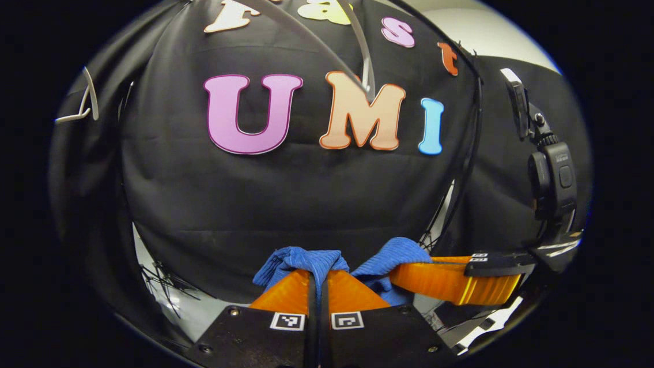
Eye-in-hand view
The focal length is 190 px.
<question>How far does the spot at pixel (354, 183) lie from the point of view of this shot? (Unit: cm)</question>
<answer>62.7 cm</answer>
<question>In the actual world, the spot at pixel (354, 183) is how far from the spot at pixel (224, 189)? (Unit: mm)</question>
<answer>423 mm</answer>
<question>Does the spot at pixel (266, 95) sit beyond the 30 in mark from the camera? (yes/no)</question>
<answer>no</answer>
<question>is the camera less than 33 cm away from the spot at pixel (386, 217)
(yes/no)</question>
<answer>no</answer>
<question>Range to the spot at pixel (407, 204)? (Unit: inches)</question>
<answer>28.7 in</answer>
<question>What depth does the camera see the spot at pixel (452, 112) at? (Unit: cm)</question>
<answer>71.0 cm</answer>
